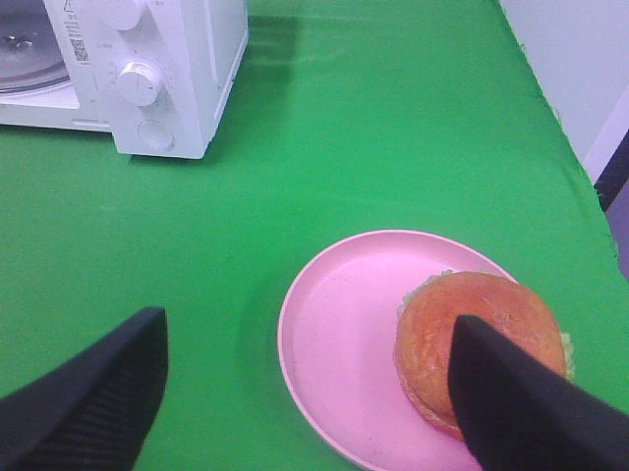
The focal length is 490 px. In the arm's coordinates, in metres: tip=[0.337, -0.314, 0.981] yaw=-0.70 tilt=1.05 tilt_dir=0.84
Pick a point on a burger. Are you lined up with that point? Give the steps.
Burger: at (491, 299)
Going straight down, the gripper lands: below the image
Offset right in the image: about 0.120 m
Offset up in the image: about 0.097 m
Image right, in the arm's axes = (cos(yaw), sin(yaw)) = (cos(-0.70), sin(-0.70)) = (0.765, -0.644)
Image up, in the arm's axes = (-sin(yaw), cos(yaw)) = (0.644, 0.765)
Move = offset right * image right + offset up * image up = 0.120 * (0.765, -0.644) + 0.097 * (0.644, 0.765) = (0.154, -0.003) m
New position = tip + move = (0.337, -0.314) + (0.154, -0.003) = (0.491, -0.317) m
Length of the move = sqrt(0.154^2 + (-0.003)^2) = 0.154 m
Lined up (within 0.02 m)? 0.154 >= 0.02, so no
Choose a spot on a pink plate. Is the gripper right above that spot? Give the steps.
Pink plate: at (344, 314)
Going straight down, the gripper lands: below the image
Offset right in the image: about 0.042 m
Offset up in the image: about 0.138 m
Image right, in the arm's axes = (cos(yaw), sin(yaw)) = (cos(-0.70), sin(-0.70)) = (0.765, -0.644)
Image up, in the arm's axes = (-sin(yaw), cos(yaw)) = (0.644, 0.765)
Move = offset right * image right + offset up * image up = 0.042 * (0.765, -0.644) + 0.138 * (0.644, 0.765) = (0.121, 0.079) m
New position = tip + move = (0.337, -0.314) + (0.121, 0.079) = (0.458, -0.235) m
Length of the move = sqrt(0.121^2 + 0.079^2) = 0.145 m
Lined up (within 0.02 m)? 0.145 >= 0.02, so no
